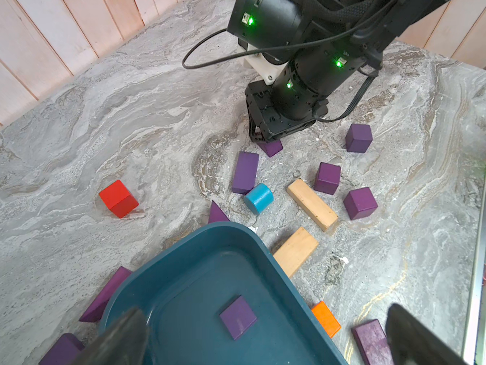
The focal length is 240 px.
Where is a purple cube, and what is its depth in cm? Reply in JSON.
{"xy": [359, 201], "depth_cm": 31.4}
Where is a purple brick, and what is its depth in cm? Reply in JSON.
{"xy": [246, 167], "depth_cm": 35.2}
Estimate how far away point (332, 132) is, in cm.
40.7
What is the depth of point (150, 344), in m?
0.255
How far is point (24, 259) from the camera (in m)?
0.297
